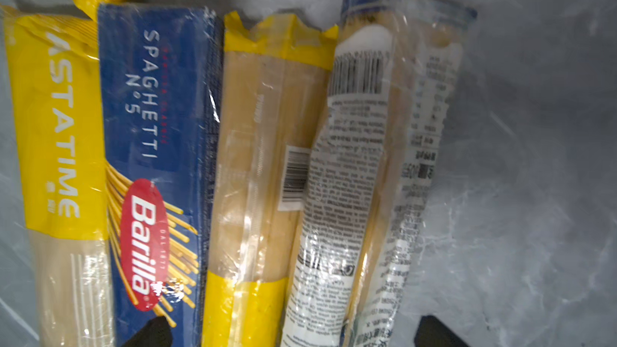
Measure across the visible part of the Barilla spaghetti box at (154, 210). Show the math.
Actual size ~ 6.6 cm
Edge pixels: (108, 210), (210, 210)
Apparent size = 210 - 108 = 102 px
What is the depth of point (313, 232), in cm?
14.6
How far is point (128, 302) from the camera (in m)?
0.170
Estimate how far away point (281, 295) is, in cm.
17.2
